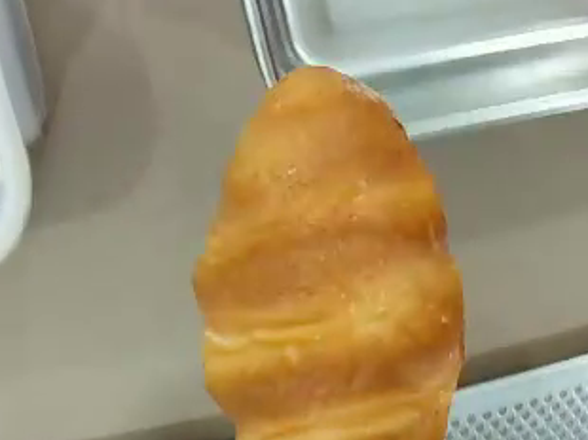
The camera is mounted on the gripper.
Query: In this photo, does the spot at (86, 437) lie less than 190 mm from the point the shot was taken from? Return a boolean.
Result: False
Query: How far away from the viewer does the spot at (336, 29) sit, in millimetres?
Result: About 238 mm.
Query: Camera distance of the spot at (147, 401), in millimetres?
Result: 292 mm or so.
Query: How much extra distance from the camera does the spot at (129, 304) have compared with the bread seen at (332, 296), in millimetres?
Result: 168 mm farther.
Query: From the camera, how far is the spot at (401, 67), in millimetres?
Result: The camera is 242 mm from the spot at (401, 67).
